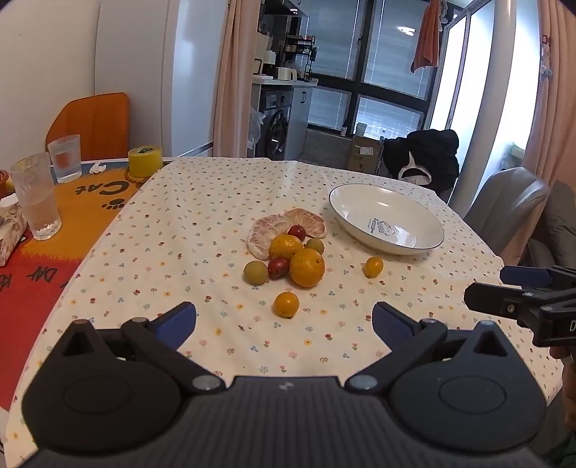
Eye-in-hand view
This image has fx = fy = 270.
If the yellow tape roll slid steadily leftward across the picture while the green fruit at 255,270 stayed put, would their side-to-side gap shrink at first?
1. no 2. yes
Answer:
1
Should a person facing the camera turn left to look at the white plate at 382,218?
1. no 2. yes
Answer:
2
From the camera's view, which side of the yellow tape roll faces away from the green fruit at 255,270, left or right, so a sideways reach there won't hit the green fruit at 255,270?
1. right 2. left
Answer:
2
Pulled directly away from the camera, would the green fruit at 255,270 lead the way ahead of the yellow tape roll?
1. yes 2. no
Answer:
2
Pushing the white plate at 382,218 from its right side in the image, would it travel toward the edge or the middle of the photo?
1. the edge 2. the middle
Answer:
2
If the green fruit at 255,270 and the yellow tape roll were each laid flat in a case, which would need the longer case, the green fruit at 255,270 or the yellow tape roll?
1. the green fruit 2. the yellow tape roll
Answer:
2
